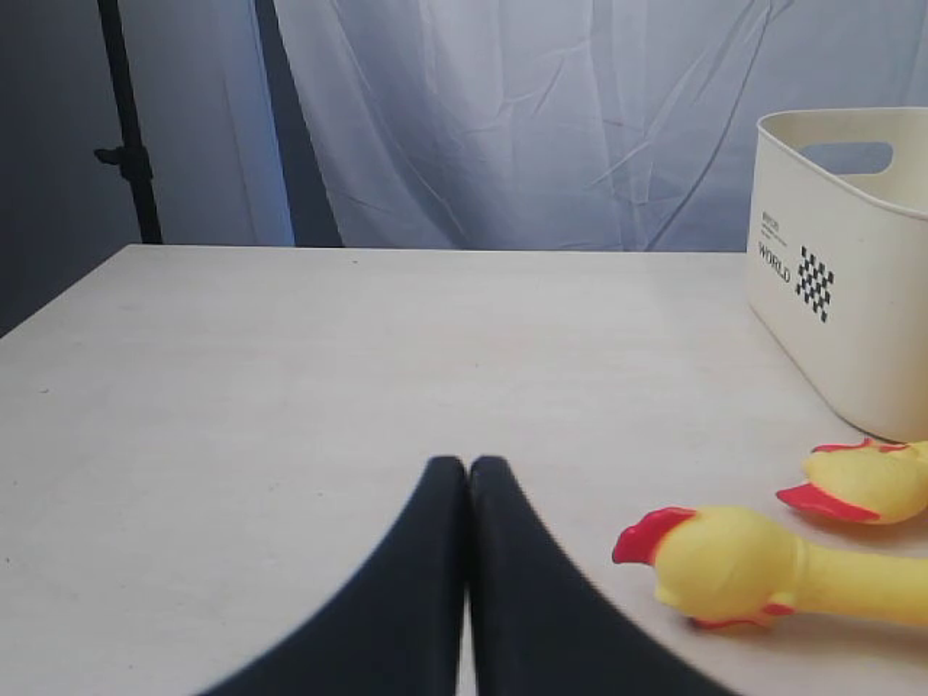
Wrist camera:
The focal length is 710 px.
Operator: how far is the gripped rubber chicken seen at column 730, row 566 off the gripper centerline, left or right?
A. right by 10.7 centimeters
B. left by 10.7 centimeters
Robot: A. right by 10.7 centimeters
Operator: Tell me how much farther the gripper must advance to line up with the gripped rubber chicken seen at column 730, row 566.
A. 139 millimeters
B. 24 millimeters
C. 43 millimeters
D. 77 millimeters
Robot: A. 139 millimeters
